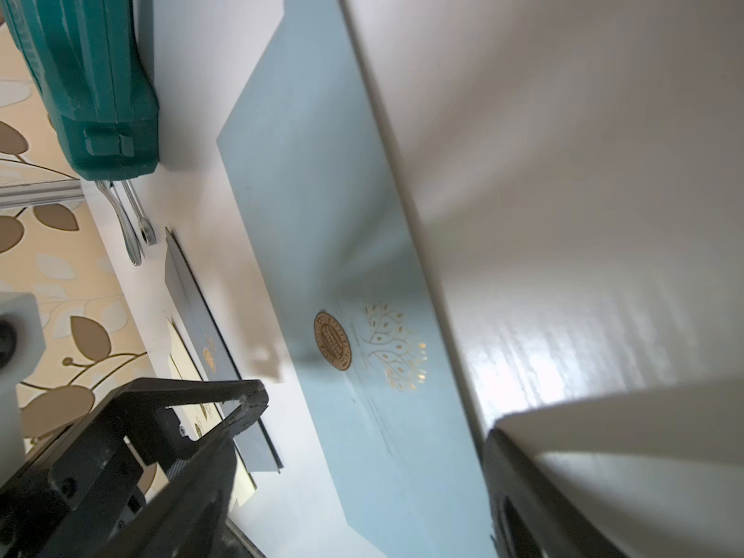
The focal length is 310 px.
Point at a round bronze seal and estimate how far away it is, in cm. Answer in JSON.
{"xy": [331, 338], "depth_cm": 14.5}
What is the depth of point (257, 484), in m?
0.322
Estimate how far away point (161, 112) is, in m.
0.221
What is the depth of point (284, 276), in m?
0.160
